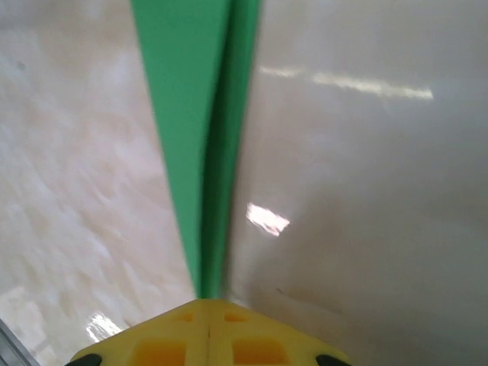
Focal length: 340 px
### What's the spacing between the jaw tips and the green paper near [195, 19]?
Around 8.0 centimetres.

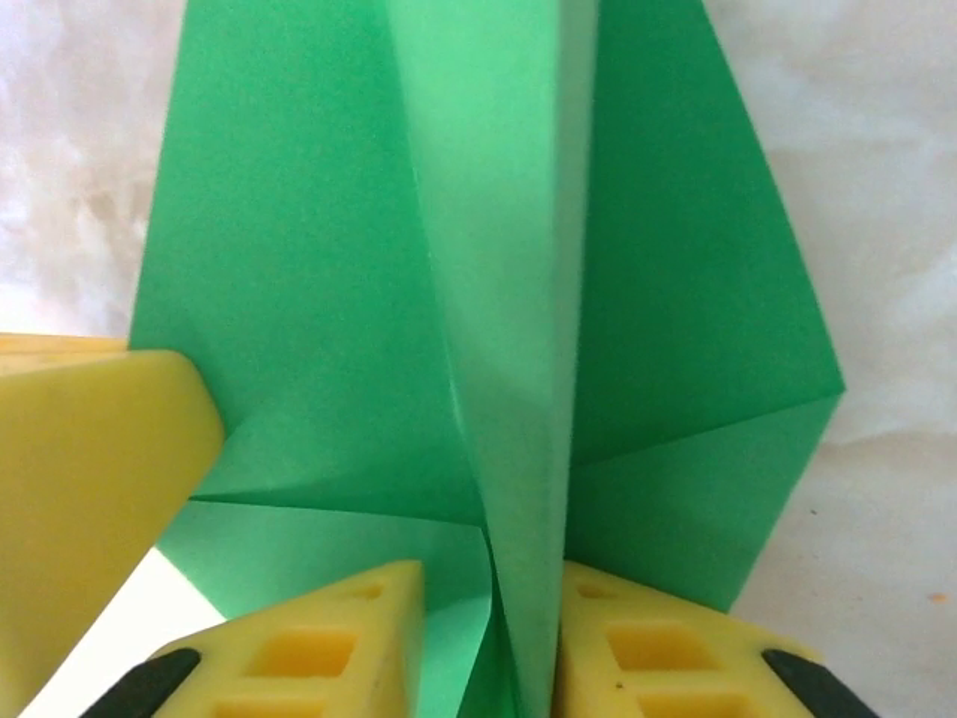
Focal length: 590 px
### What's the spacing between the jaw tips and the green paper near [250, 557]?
Around 5.0 centimetres.

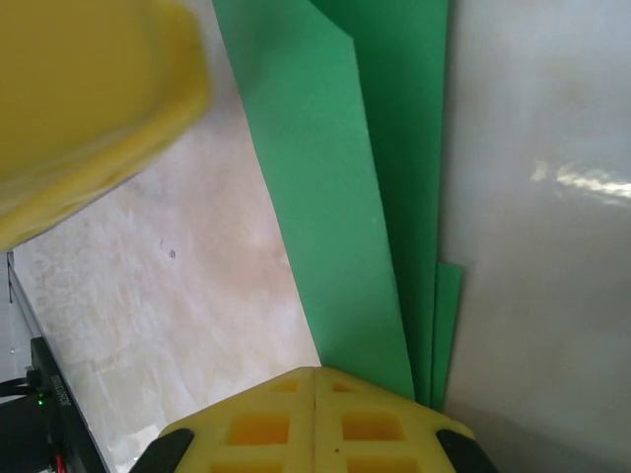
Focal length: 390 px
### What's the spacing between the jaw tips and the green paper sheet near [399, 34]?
Around 7.7 centimetres.

